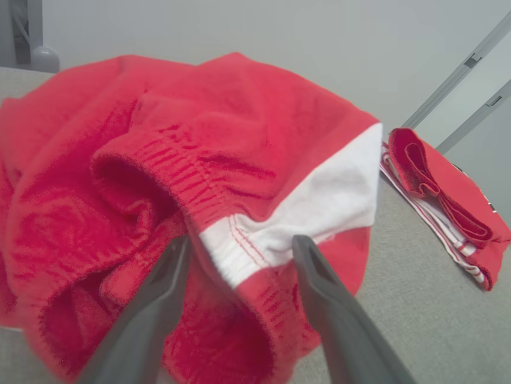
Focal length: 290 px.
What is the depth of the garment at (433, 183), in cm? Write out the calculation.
True size ≈ 18.3 cm
Edge pixels: (391, 131), (500, 266)
Size in pixels = sqrt((500 - 391)^2 + (266 - 131)^2) = 174 px
Depth = focal length * true size / size in pixels = 290 * 18.3 / 174 = 30.5 cm
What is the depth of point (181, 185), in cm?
9.6
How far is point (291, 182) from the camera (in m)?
0.112
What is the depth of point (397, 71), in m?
0.742
